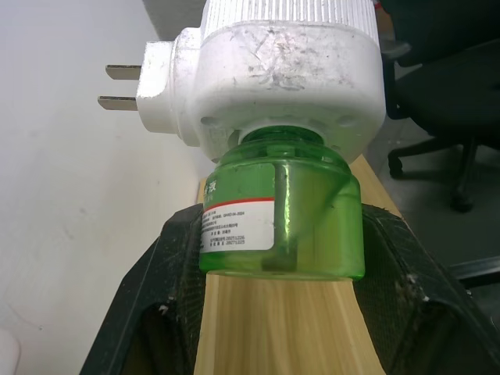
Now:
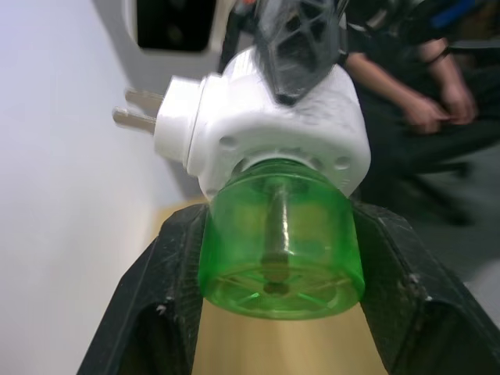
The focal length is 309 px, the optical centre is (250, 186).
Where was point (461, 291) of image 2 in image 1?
on the gripper
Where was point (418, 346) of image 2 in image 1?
on the gripper
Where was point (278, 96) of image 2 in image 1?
moved
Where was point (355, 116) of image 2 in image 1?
moved
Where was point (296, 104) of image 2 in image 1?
moved
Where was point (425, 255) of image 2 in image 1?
on the gripper
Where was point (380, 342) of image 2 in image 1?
on the gripper
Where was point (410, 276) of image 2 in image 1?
on the gripper
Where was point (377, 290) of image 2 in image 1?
on the gripper
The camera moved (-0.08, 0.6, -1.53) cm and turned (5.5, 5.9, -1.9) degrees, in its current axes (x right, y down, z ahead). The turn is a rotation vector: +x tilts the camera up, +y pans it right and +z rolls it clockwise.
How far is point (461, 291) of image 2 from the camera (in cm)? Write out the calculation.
In image 1: it moves with the camera, so can't triangulate
Depth ≈ 5.8 cm
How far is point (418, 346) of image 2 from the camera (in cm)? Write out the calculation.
In image 1: it moves with the camera, so can't triangulate
Depth ≈ 6.1 cm
